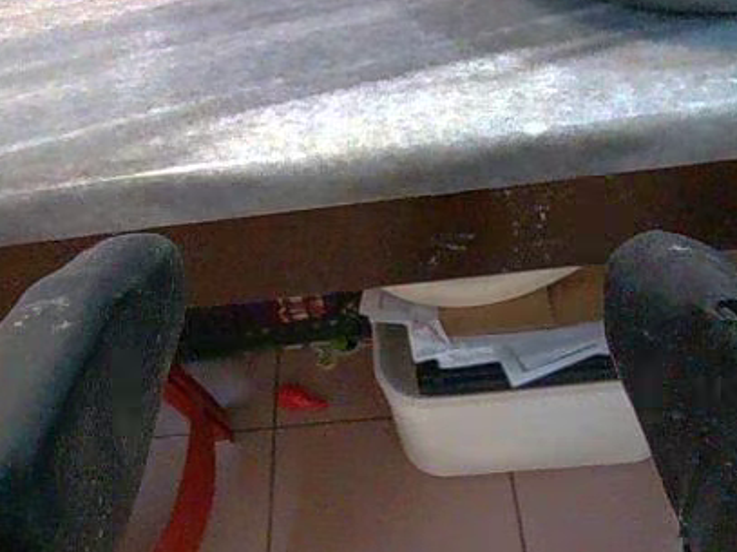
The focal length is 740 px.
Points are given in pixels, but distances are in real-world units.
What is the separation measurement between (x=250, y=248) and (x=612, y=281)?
0.331ft

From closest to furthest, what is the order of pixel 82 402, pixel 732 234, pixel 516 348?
pixel 82 402
pixel 732 234
pixel 516 348

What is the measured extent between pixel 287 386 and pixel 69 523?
0.845 meters

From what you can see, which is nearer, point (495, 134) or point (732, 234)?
point (495, 134)

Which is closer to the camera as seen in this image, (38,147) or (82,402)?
(82,402)

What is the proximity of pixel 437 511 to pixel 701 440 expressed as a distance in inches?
30.36

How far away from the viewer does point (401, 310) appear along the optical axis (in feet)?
2.228

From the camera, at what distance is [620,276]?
0.313 feet

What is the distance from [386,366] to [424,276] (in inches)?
22.09

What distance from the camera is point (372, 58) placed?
0.179 metres

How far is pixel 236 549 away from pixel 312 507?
0.093m

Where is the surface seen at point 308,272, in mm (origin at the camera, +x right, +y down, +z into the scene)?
(-15, -1, 185)

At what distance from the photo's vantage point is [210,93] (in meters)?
0.179

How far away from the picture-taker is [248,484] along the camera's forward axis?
0.845 m

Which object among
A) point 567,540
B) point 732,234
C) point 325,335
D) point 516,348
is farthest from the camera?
point 325,335

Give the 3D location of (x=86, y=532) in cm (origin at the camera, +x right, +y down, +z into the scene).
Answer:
(-2.7, 2.4, 7.0)

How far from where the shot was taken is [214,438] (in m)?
0.865

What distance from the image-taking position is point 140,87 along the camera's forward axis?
184 mm

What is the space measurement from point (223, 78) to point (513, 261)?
0.284ft

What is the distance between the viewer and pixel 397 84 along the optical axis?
171mm

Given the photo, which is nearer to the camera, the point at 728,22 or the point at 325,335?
the point at 728,22

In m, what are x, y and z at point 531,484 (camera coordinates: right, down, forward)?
(0.179, 0.227, 0.811)

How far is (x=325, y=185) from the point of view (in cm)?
16.5
